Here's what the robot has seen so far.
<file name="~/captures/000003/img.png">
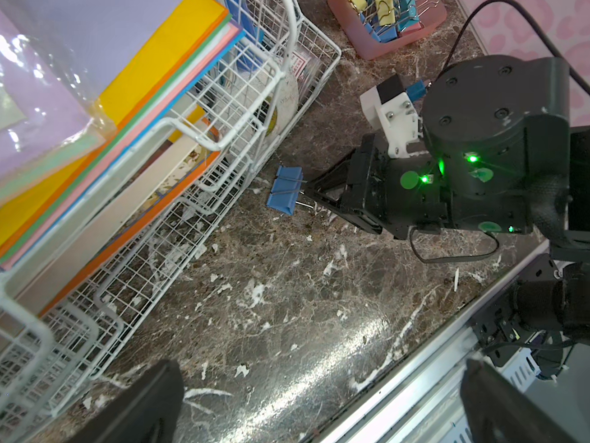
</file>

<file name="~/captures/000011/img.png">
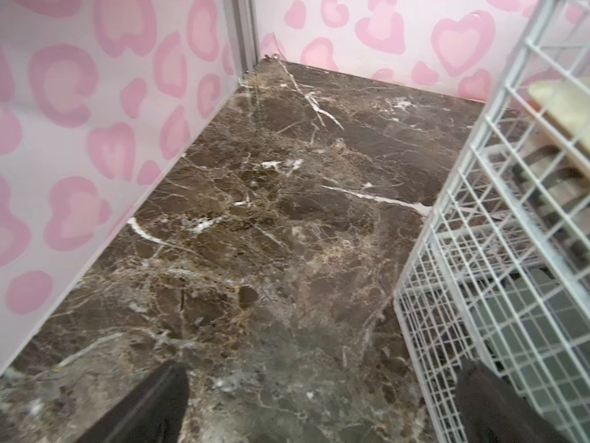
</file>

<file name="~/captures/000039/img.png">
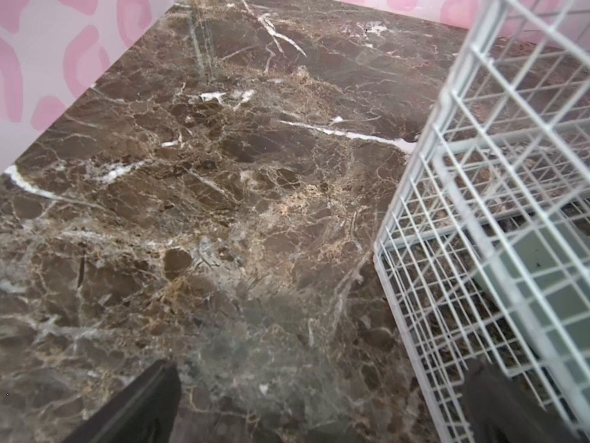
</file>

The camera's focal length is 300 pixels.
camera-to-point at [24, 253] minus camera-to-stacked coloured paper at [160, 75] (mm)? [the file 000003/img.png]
-23mm
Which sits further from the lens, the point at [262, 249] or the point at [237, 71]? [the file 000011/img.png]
The point at [237, 71]
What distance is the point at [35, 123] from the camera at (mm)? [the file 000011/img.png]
247mm
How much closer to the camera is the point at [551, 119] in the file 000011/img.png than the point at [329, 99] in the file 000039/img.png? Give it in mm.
167mm
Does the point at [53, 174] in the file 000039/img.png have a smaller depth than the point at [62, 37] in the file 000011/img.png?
Yes
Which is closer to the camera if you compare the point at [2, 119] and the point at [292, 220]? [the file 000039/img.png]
The point at [292, 220]
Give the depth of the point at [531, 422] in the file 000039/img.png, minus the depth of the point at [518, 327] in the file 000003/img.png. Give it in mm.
-347mm
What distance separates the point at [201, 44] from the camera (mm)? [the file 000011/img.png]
376mm
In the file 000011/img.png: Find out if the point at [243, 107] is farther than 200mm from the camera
Yes
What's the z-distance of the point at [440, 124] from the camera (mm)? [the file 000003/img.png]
160mm
